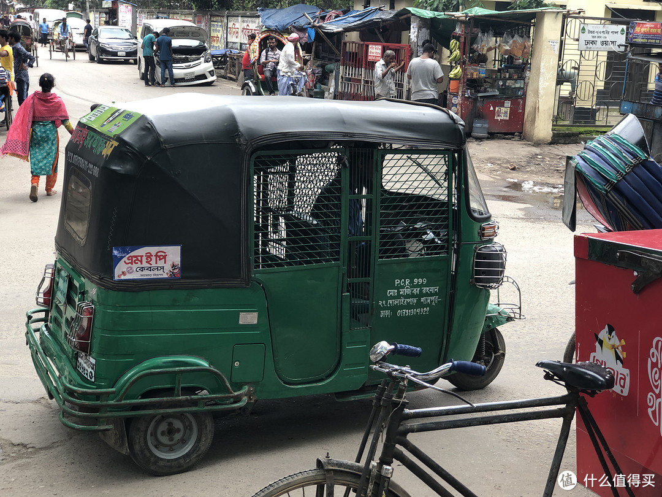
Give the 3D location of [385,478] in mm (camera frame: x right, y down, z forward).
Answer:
(193, 809, 2553)

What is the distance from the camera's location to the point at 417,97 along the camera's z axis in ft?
46.5

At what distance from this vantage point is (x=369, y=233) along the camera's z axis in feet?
13.9

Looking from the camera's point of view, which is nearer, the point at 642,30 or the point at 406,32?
the point at 642,30

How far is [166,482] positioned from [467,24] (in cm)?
1392

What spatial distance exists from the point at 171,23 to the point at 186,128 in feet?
75.8

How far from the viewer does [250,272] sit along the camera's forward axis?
391 cm

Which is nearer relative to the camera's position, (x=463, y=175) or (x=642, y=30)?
(x=463, y=175)

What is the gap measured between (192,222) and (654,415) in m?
2.35

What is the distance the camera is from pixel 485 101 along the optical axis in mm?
15867

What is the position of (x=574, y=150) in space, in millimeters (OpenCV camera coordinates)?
(5271, -2115, 15672)

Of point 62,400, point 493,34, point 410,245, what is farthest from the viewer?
point 493,34

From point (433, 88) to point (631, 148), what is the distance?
34.2ft

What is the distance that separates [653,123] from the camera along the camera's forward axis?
11.6 meters

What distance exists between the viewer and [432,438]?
4.43m

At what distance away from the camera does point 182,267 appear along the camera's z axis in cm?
378

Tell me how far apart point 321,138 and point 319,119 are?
138 mm

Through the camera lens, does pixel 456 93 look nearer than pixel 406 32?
Yes

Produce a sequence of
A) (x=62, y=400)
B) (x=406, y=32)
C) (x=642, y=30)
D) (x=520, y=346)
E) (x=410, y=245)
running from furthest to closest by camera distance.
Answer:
(x=406, y=32)
(x=642, y=30)
(x=520, y=346)
(x=410, y=245)
(x=62, y=400)

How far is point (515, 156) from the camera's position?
1495 centimetres

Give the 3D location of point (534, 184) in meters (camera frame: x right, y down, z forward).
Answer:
(3.67, -1.14, 13.05)

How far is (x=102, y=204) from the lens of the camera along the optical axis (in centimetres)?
369

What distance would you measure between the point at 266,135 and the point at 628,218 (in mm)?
2079
